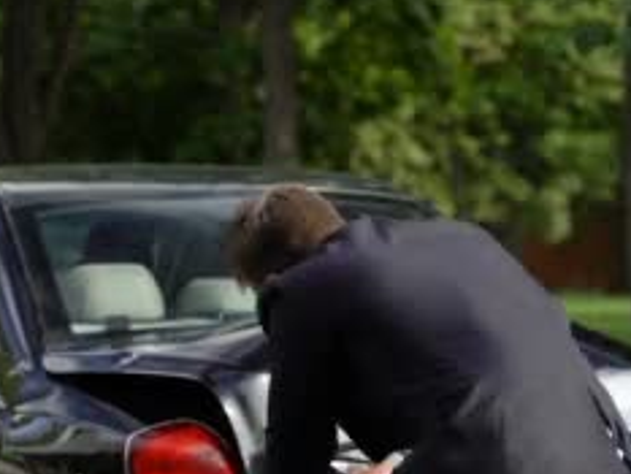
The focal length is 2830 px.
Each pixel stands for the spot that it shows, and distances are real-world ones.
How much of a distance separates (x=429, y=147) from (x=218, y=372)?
3873 centimetres

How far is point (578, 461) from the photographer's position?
171 inches

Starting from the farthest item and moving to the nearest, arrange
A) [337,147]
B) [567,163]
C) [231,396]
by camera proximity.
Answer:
1. [567,163]
2. [337,147]
3. [231,396]

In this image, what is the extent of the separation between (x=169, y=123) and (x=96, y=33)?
1.50 meters

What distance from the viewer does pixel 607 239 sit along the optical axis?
68.5 meters

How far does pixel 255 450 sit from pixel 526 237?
61163 mm

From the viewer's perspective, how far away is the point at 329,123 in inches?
1351

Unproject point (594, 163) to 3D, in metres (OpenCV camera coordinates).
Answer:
(6.07, -1.59, 61.78)

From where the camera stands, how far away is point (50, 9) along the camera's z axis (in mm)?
35032

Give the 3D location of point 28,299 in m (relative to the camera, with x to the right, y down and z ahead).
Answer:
(-0.72, 0.16, 7.08)

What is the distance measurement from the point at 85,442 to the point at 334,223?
2.07 meters

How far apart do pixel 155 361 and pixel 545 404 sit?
7.51 feet

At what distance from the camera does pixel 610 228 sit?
68.1m

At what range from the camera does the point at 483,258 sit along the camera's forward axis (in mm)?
4486

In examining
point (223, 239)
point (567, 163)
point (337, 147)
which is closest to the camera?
point (223, 239)

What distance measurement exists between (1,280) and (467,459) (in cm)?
307

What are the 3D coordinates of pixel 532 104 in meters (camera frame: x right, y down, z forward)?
(3.21, -1.96, 41.97)

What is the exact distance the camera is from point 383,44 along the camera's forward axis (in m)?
31.4

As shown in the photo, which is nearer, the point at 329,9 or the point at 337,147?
the point at 329,9

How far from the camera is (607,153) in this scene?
207 ft

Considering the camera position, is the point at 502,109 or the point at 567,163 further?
the point at 567,163

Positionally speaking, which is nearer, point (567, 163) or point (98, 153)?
point (98, 153)

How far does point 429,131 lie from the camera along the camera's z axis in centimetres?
4466
